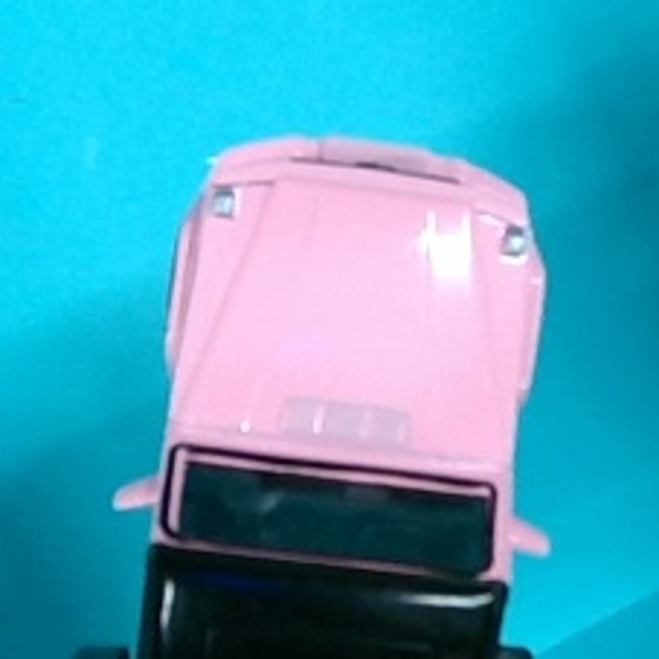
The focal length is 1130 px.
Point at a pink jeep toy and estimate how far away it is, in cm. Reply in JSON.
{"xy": [358, 280], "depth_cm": 14.7}
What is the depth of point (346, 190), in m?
0.149
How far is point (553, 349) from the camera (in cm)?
25.3
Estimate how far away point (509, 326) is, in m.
0.147
